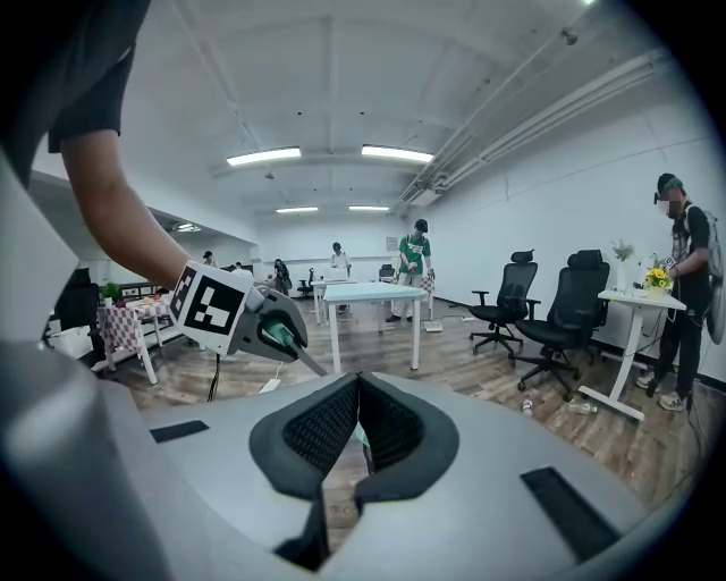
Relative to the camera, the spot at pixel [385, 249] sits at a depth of 6.26 meters.
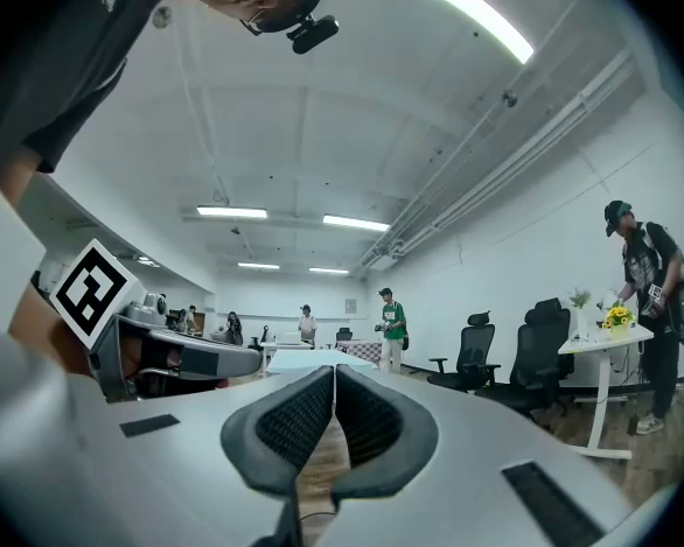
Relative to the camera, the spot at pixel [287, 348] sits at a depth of 2.70 meters.
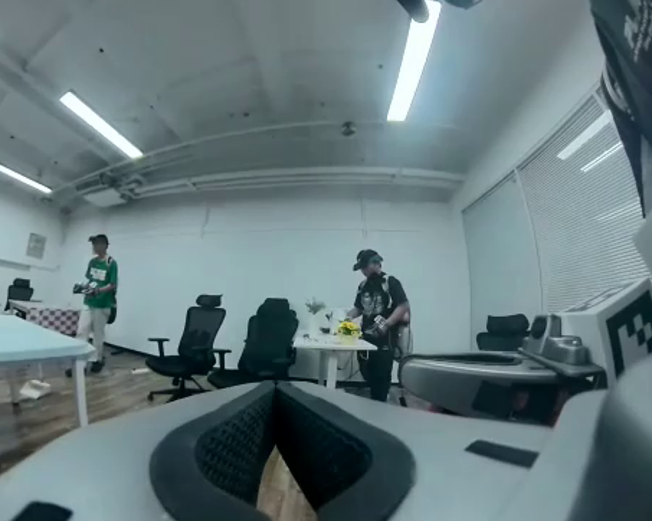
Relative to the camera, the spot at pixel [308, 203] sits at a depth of 3.29 meters.
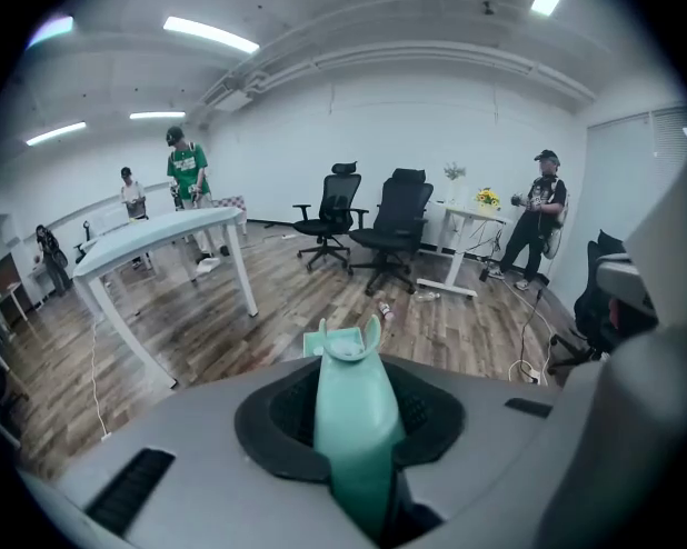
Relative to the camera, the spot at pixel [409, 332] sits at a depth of 1.05 meters.
